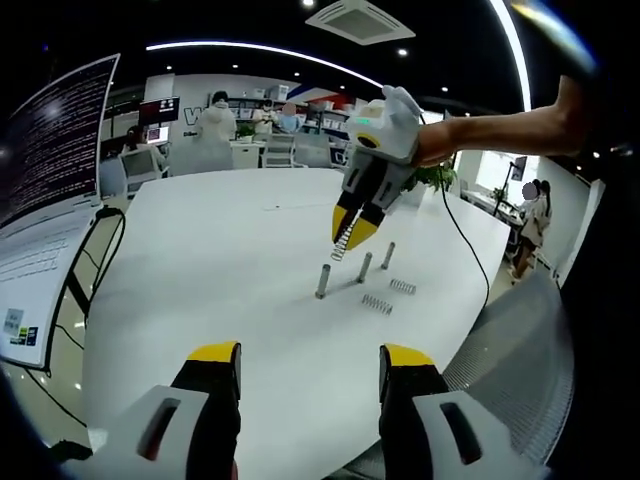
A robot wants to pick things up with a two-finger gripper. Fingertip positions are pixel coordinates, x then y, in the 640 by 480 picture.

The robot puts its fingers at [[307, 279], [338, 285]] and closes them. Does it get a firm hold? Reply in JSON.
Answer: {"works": true}

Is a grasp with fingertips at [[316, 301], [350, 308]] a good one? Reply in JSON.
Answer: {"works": false, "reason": "misses"}

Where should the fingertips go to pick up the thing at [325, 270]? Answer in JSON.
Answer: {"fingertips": [[313, 273], [334, 293]]}

